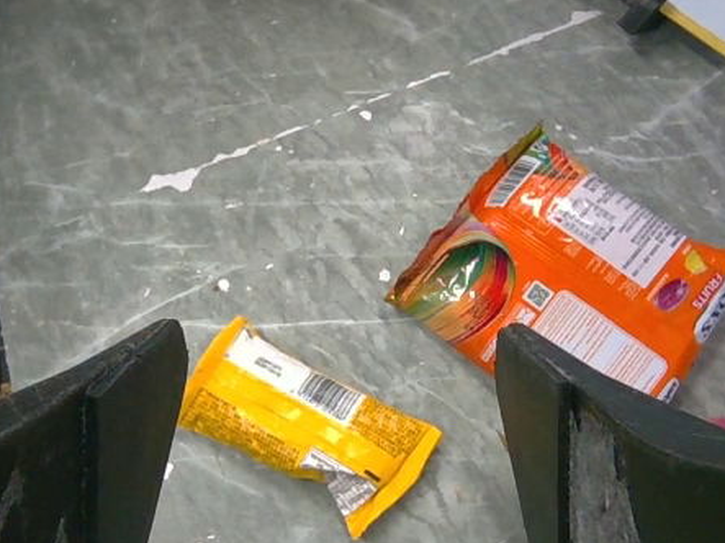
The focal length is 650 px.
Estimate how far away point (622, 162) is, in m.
0.388
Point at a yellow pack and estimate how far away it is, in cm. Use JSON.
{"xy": [256, 399], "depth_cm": 33.0}
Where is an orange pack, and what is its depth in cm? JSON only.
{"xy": [550, 252], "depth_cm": 33.1}
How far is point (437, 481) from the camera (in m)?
0.326
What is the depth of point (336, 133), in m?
0.414
